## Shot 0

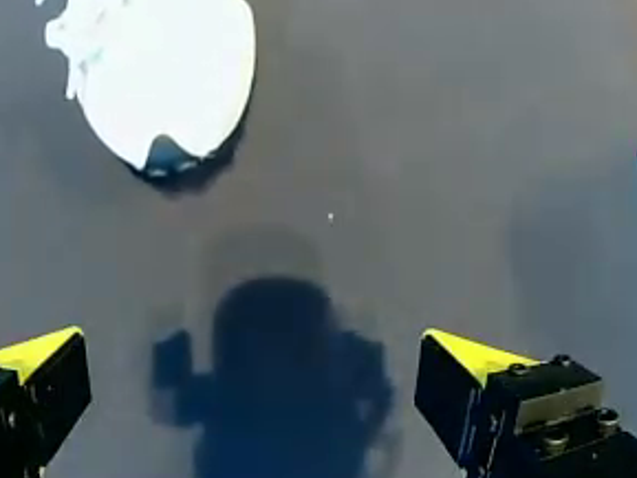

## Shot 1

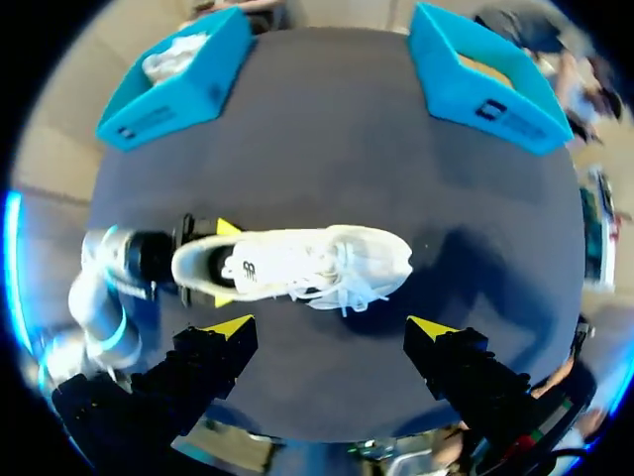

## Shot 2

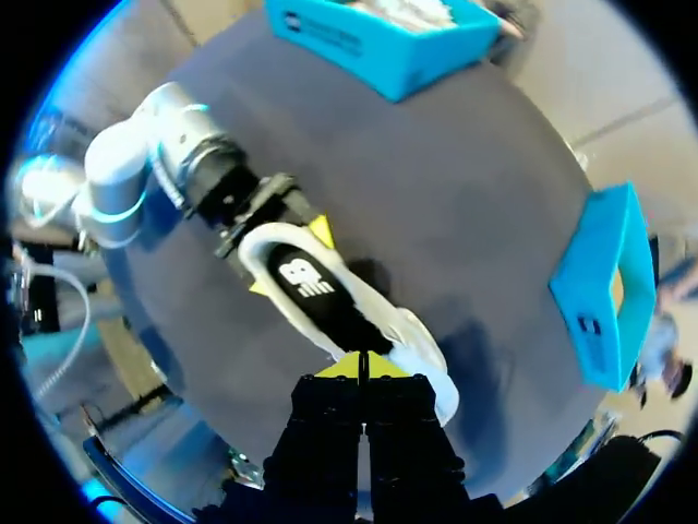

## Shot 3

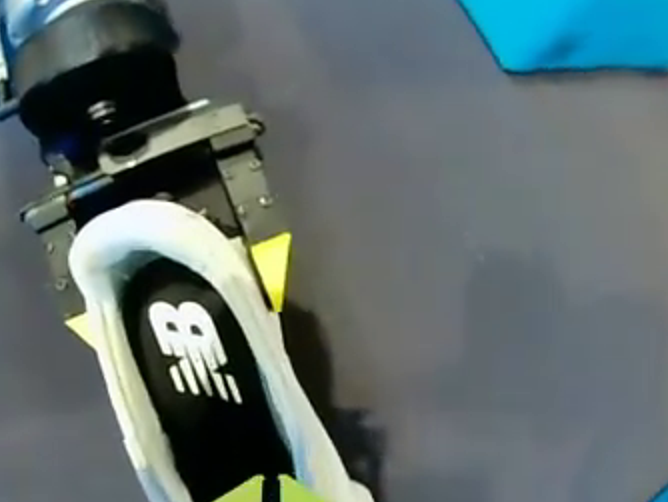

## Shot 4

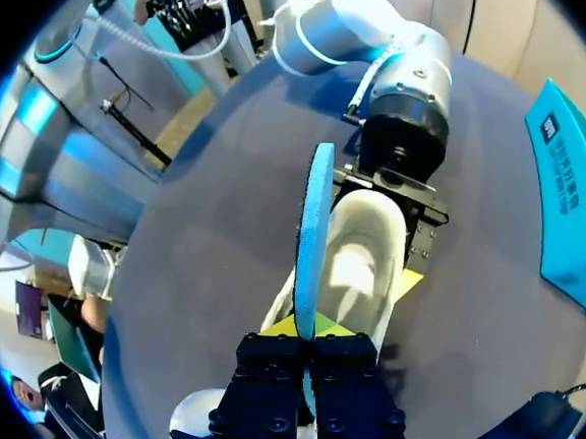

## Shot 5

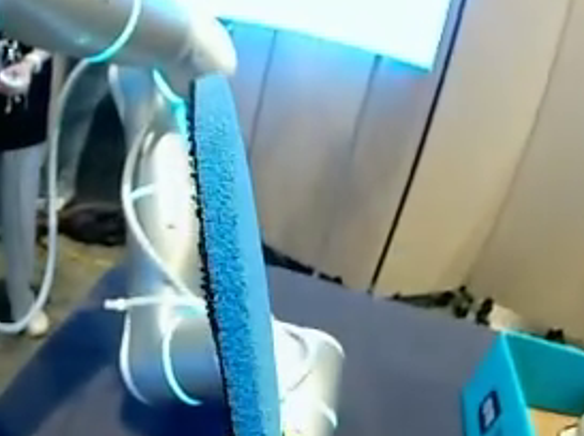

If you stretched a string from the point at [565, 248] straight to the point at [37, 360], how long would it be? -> 94.1 inches.
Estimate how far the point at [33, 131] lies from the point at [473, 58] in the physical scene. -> 64.9 inches.
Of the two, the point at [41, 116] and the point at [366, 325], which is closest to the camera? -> The point at [366, 325].
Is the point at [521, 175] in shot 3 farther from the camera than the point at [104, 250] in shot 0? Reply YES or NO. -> YES.
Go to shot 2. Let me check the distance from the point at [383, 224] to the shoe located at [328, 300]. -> 4.9 inches.
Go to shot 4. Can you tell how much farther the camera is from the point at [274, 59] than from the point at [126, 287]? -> 5.3 inches.
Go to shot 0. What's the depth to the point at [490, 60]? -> 11.0 inches.
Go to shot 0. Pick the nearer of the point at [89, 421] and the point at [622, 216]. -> The point at [89, 421].
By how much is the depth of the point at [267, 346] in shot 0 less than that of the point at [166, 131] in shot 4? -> 61.0 inches.
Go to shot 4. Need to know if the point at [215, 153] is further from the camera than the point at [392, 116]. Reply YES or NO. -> YES.
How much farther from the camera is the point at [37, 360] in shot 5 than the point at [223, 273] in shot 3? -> 15.3 inches.
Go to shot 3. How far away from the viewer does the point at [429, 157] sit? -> 10.8 inches.
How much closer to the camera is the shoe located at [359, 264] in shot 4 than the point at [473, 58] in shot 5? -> 60.1 inches.
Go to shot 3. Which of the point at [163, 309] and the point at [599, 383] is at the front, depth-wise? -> The point at [163, 309].
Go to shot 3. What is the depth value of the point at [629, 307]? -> 11.4 inches.
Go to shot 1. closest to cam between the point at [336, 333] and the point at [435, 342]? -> The point at [435, 342].
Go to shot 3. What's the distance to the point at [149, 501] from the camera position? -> 8.2 inches.
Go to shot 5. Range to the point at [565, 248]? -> 82.0 inches.
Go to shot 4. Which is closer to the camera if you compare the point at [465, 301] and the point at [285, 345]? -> The point at [285, 345].
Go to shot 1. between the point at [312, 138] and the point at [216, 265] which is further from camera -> The point at [312, 138].
